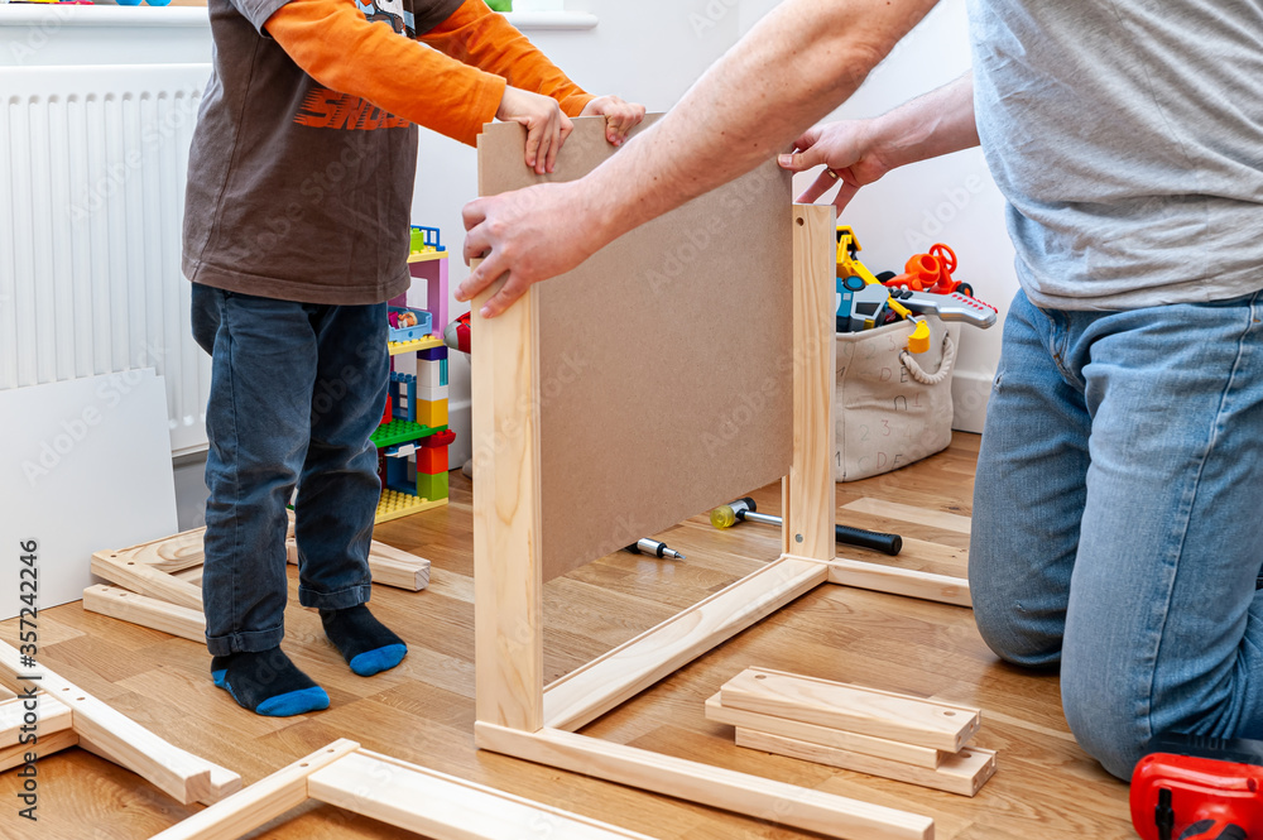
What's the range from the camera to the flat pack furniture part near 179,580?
Estimated at 8.9 ft.
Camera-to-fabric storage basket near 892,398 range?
It's roughly 11.2 ft from the lens.
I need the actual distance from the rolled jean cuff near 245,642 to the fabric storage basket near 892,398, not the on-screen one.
Approximately 4.7 ft.
